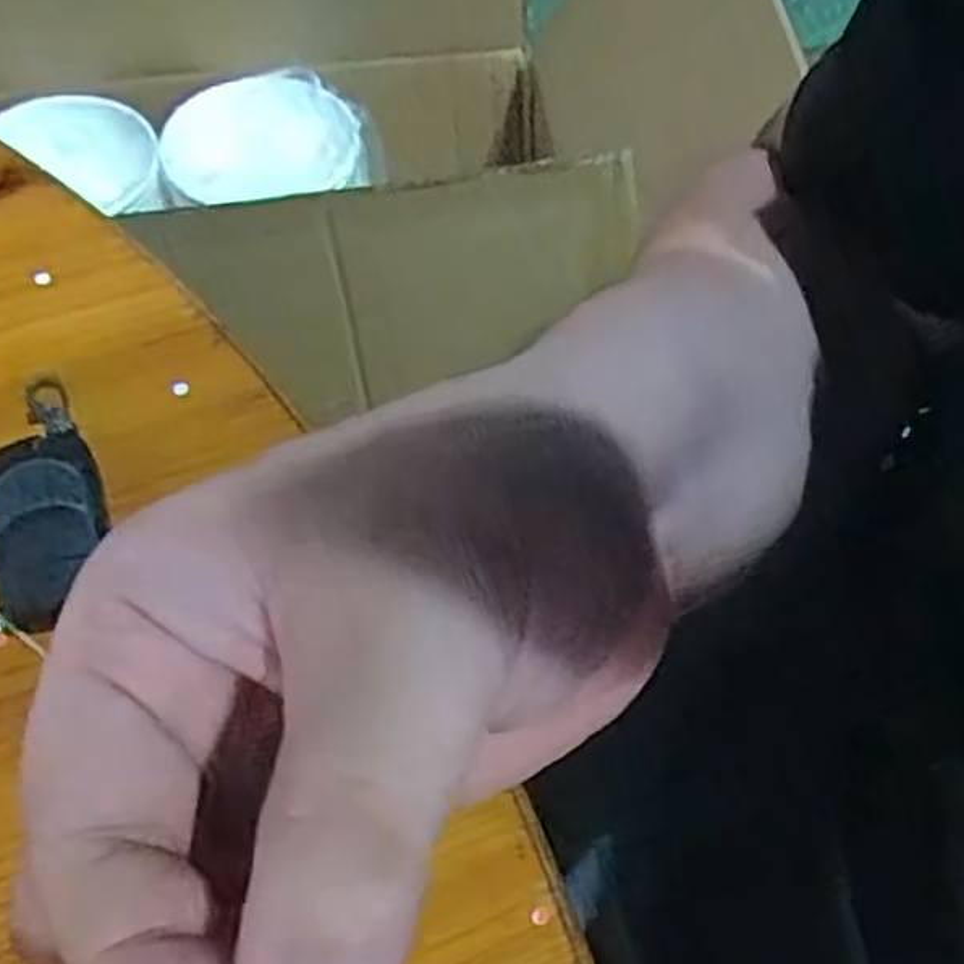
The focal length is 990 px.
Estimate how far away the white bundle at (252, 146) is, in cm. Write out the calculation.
Edge pixels: (159, 150), (365, 123)
Real span ≈ 17.5 cm
Span in the image = √((365 − 159)² + (150 − 123)²) = 208 px
Depth = focal length × real span ÷ span in the image = 990 × 17.5 ÷ 208 = 83.3 cm
